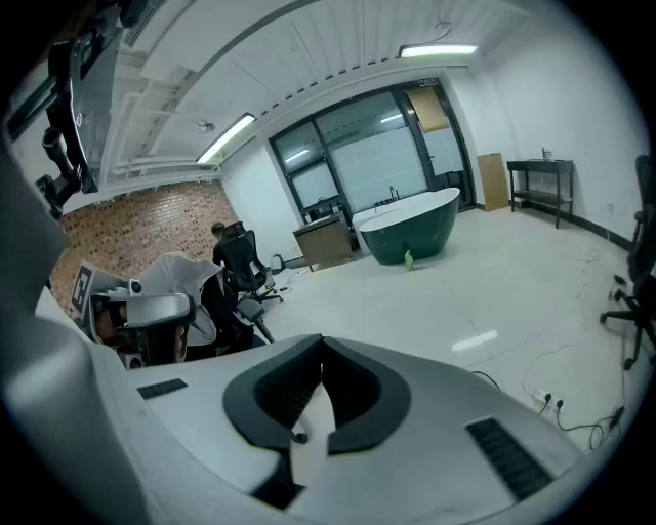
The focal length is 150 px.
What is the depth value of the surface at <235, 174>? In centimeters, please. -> 263.3 centimeters
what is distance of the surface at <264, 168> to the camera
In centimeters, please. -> 248.5 centimeters
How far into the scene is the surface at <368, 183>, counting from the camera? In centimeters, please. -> 256.0 centimeters
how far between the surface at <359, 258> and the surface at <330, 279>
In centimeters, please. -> 57.7 centimeters
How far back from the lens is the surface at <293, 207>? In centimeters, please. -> 281.6 centimeters
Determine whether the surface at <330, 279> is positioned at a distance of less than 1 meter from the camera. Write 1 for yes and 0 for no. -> 0
